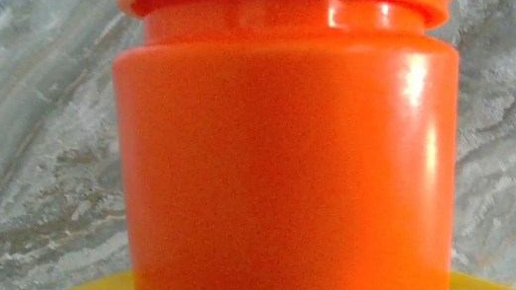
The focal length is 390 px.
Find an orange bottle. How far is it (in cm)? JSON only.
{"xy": [286, 92], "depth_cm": 4.6}
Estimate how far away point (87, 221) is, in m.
0.270
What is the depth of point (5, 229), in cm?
27.3
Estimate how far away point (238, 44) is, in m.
0.046
